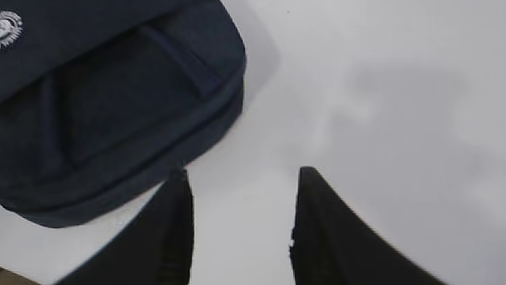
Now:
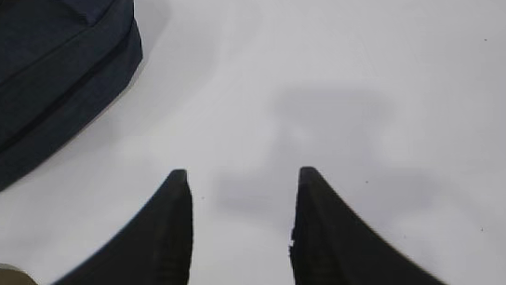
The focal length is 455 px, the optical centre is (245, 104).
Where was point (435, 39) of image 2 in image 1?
out of view
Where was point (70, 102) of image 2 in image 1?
[165, 159]
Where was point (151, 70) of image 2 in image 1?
[248, 127]
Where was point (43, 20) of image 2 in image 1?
[158, 83]
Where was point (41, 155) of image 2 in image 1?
[129, 198]
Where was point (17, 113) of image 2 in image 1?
[116, 169]
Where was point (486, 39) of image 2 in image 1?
out of view
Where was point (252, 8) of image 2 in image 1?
[366, 79]
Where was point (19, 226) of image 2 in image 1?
hidden
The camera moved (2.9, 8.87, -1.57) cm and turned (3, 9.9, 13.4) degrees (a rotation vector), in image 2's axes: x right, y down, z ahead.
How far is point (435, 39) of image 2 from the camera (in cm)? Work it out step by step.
Same point in image 1: out of view, so can't triangulate
Depth by eye ~ 49.7 cm
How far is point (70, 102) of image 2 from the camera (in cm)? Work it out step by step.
Same point in image 1: (165, 159)
Lens distortion: small
With the camera's turn undone = (165, 159) rotated by (-3, -9.9, -13.4) degrees = (99, 214)
Disparity in y = 214 - 102 = 112 px
Pixels from centre = 214 - 104 = 110 px
Depth = (focal length * move down - pixels from centre * move ahead) / disparity = (455 * 8.87 - 110 * (-1.57)) / 112 = (4035.85 - (-172.7)) / 112 = 4208.55 / 112 = 37.6 cm
